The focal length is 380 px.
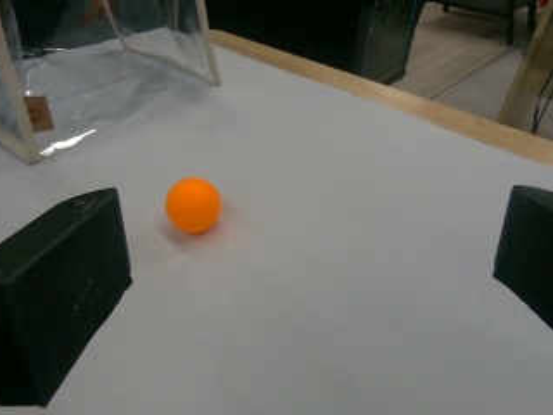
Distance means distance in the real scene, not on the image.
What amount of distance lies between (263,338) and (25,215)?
216 millimetres

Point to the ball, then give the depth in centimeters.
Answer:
(194, 204), 26.2 centimeters

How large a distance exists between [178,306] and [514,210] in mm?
201

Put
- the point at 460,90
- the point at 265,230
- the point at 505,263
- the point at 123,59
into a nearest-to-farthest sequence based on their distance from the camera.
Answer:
the point at 505,263 < the point at 265,230 < the point at 123,59 < the point at 460,90

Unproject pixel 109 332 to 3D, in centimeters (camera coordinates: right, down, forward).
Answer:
(-9.7, 7.3, 22.1)

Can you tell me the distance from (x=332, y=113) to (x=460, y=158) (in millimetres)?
148

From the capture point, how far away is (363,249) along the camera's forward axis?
273mm

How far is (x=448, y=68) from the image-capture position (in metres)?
2.354

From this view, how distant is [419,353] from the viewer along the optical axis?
8.38 inches

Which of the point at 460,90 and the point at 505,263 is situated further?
the point at 460,90

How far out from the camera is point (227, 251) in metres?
0.271

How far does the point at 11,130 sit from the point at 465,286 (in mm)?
431

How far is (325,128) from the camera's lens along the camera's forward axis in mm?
406

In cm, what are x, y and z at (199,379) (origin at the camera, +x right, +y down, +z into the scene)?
(-4.1, 9.2, 20.1)

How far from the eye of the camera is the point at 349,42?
164.2 cm

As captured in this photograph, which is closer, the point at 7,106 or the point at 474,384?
the point at 474,384

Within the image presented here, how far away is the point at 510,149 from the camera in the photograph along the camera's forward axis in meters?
0.407

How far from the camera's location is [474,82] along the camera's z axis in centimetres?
218.3

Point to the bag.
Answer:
(31, 95)
